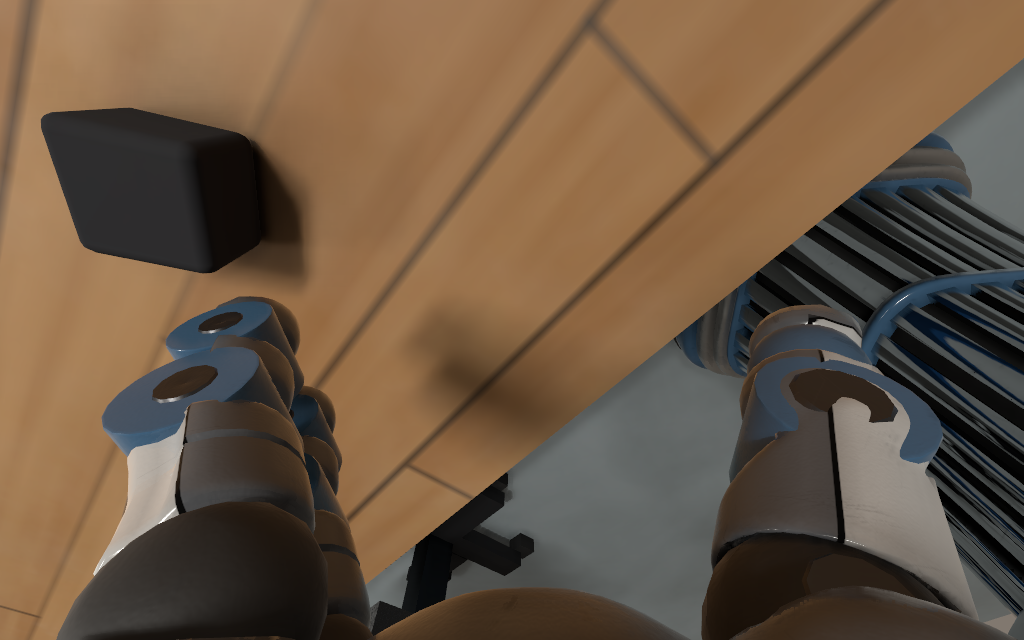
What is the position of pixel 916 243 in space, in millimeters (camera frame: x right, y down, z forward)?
(565, -107, 556)

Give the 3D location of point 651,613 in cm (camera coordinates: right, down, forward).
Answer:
(67.2, 141.3, 191.9)

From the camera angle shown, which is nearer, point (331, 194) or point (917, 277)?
point (331, 194)

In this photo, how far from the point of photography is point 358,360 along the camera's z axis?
201 millimetres

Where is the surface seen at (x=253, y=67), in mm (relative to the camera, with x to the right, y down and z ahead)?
(-89, -87, 138)

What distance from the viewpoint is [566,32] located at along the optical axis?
0.430 ft

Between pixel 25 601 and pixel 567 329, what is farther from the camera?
pixel 25 601

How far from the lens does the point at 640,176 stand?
0.505ft

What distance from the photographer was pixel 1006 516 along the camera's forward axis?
398 millimetres

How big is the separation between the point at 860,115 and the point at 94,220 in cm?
26.4

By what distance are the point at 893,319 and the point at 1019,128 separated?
78.3 cm

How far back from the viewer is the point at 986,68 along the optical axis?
135 mm

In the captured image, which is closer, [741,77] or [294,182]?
[741,77]

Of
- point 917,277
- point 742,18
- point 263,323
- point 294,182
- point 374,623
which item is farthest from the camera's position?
point 374,623

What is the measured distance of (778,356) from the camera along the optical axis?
86 mm

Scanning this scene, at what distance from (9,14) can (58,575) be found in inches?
15.71

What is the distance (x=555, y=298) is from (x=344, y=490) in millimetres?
188

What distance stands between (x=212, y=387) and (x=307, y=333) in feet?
0.442

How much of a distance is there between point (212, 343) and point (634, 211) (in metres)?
0.145

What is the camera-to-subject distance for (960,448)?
1.419ft

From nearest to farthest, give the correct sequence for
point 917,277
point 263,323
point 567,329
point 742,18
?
point 263,323
point 742,18
point 567,329
point 917,277

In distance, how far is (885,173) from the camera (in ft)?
2.234

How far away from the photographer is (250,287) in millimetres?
181
